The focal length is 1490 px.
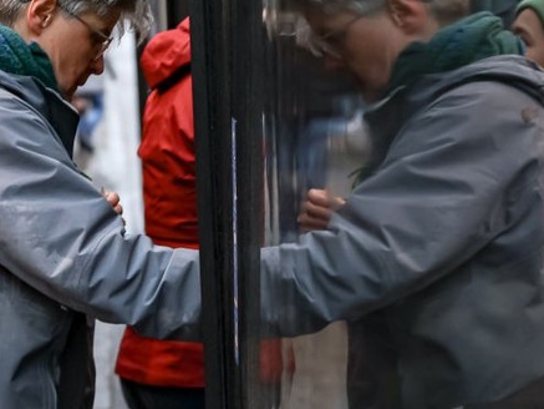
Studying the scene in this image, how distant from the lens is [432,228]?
1121mm

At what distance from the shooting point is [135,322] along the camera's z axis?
236 cm

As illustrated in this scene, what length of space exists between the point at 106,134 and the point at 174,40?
52.8 feet

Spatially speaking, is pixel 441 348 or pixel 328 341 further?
pixel 328 341

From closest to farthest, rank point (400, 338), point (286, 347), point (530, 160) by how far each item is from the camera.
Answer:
point (530, 160), point (400, 338), point (286, 347)

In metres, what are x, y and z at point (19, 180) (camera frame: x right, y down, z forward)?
(-0.39, -0.04, 2.31)

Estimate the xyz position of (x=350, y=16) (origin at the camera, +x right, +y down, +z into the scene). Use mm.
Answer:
(66, -157, 1252)

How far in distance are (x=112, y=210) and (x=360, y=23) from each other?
4.05ft

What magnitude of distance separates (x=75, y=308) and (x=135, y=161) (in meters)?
13.5

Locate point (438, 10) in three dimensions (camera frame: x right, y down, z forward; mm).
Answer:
(115, -133, 1026)

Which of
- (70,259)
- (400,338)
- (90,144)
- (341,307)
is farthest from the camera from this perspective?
(90,144)

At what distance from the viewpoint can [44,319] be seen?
94.5 inches

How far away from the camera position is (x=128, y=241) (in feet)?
7.84

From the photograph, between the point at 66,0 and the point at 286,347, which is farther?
the point at 66,0

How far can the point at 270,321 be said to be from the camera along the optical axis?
2.04 metres

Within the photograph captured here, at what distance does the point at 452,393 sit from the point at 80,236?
1.33 m

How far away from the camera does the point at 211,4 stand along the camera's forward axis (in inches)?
101

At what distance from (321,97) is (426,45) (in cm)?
37

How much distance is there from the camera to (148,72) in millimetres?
3703

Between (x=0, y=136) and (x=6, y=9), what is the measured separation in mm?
417

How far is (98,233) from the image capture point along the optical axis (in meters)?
2.34

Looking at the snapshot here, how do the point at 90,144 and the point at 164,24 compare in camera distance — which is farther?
the point at 90,144

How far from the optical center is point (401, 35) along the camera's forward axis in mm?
1096
